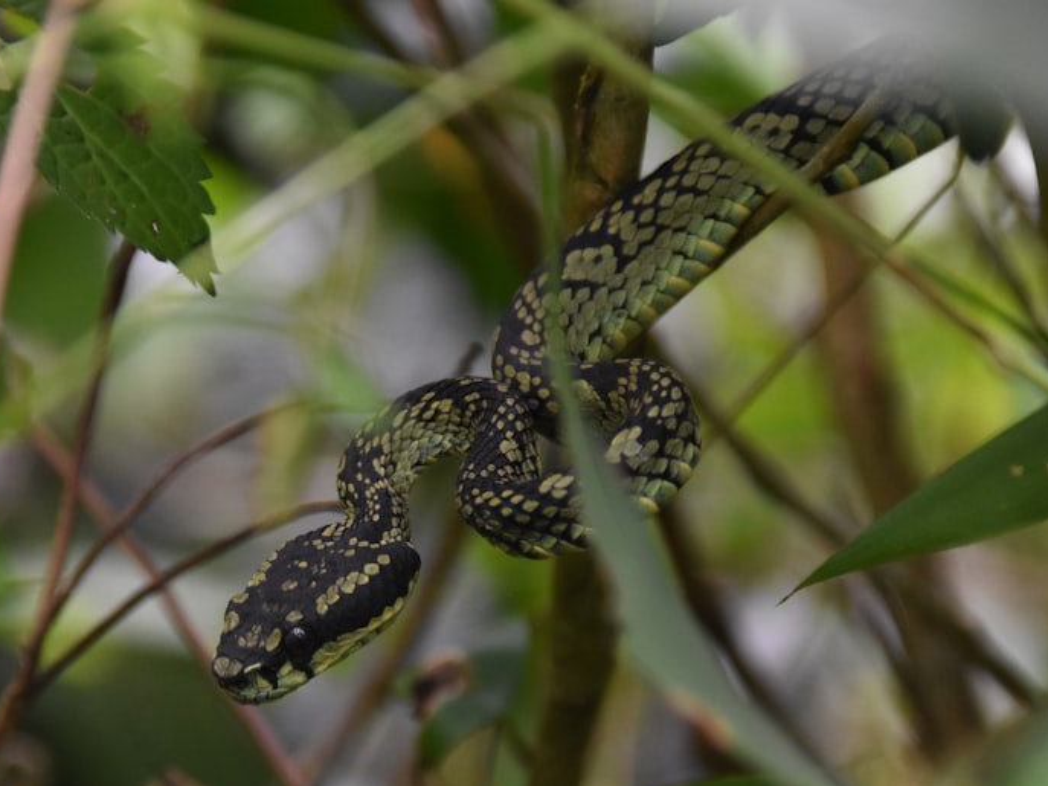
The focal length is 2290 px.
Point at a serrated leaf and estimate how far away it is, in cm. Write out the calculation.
Position in the image: (131, 171)
Edges: (58, 89), (214, 269)
Apparent size = √((214 - 58)² + (269 - 89)²) = 238 px
Actual size ≈ 4.0 cm
Distance from the camera = focal length · actual size / apparent size = 2290 · 4.0 / 238 = 38.5 cm
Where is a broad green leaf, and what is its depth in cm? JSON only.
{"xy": [688, 644], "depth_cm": 29.1}
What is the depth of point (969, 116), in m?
0.446
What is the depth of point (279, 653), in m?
0.489
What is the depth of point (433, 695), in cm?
49.9
